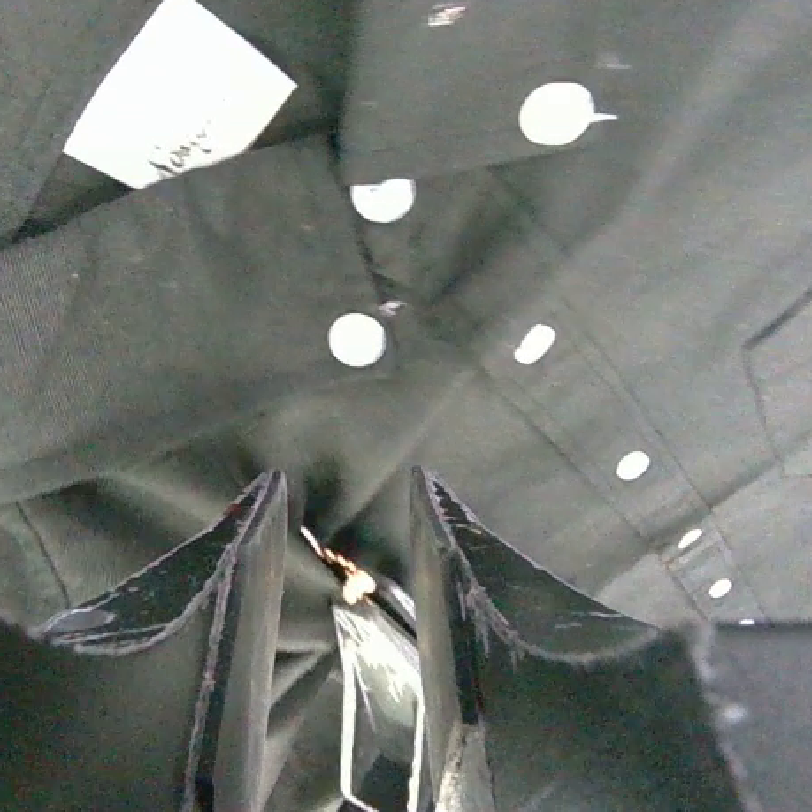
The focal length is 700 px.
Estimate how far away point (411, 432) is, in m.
0.18
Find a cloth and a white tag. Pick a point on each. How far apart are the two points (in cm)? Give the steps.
Cloth: at (89, 352), depth ≈ 12.8 cm
White tag: at (191, 94), depth ≈ 11.0 cm
Difference in the image plane ≈ 4.7 cm
Depth difference = 12.8 - 11.0 = 1.8 cm
Distance = √(difference in the image plane² + depth difference²) = √(4.7² + 1.8²) = 5.0 cm
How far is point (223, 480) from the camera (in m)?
0.16
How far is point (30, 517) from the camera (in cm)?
15.0
